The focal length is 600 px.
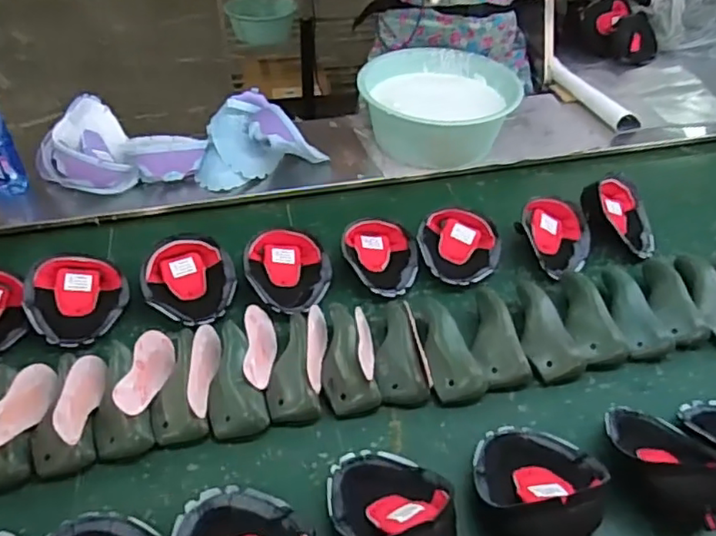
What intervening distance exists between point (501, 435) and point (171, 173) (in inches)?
29.40

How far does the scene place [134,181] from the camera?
42.98 inches

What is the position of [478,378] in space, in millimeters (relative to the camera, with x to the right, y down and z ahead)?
(157, 144, 783)

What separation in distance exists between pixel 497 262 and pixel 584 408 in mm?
280

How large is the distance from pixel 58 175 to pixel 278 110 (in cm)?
39.6

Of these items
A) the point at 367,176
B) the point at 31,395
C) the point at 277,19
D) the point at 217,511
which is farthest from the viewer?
the point at 277,19

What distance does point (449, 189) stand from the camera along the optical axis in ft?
3.764

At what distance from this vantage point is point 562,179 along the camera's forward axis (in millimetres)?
1204

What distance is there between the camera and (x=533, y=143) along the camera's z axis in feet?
4.205

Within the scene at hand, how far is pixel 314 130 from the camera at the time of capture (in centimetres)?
128.9

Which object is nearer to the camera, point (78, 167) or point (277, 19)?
point (78, 167)

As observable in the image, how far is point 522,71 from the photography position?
1.473 metres

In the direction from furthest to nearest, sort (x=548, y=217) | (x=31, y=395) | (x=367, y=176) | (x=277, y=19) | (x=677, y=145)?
(x=277, y=19)
(x=677, y=145)
(x=367, y=176)
(x=548, y=217)
(x=31, y=395)

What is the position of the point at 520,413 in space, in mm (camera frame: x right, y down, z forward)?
(210, 189, 782)

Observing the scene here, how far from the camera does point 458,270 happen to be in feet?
3.266

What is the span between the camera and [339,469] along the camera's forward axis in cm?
68.4

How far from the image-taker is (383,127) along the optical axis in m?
1.199

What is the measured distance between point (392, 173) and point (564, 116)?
1.592 ft

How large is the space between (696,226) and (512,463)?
2.047 feet

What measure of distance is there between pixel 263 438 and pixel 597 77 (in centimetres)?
126.5

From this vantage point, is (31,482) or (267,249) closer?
(31,482)

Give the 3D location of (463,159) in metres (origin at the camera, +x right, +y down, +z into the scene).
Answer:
(0.211, -0.217, 1.208)

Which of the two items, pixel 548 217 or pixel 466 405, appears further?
pixel 548 217
